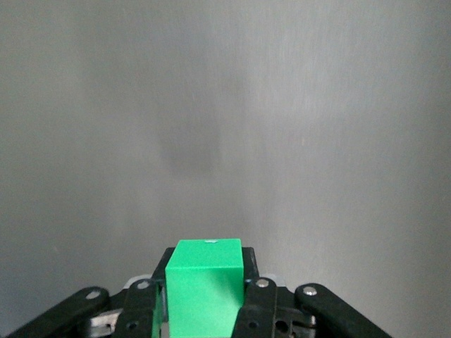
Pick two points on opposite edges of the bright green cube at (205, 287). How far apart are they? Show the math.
Real span ≈ 3.4 cm
Opposite edges: (167, 289), (243, 287)
Span in the image = √((243 − 167)² + (289 − 287)²) = 76 px
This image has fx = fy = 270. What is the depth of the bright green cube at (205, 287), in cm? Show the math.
Depth = focal length × real span ÷ span in the image = 270 × 3.4 ÷ 76 = 12.1 cm
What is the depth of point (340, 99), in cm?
23.0
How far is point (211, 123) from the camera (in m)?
0.240
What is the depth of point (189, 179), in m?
0.248
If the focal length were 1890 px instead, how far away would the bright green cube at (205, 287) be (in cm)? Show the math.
Depth = focal length × real span ÷ span in the image = 1890 × 3.4 ÷ 76 = 84.6 cm
